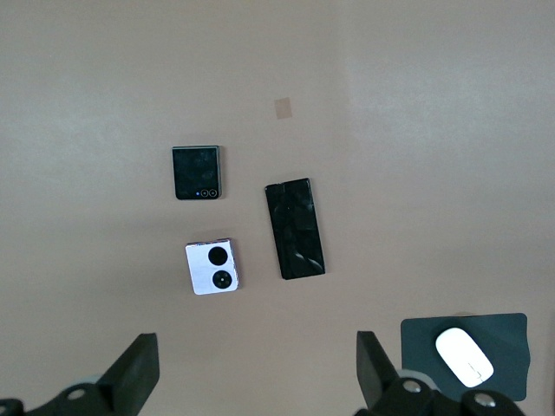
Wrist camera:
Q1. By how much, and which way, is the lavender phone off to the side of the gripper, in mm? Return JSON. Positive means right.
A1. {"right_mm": -98}

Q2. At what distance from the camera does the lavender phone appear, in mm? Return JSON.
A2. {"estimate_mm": 546}

